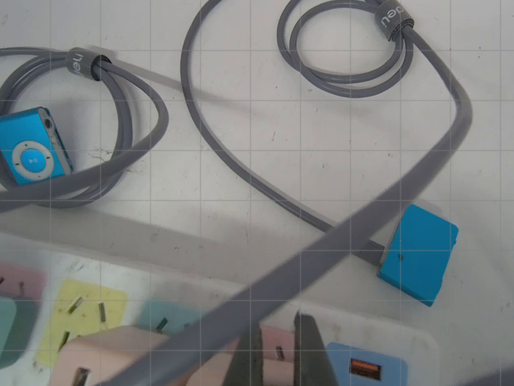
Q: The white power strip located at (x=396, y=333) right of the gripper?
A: Yep
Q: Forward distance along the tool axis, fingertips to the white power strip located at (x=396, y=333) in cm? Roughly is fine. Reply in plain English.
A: The remaining forward travel before the fingers are even with the white power strip located at (x=396, y=333) is 4 centimeters.
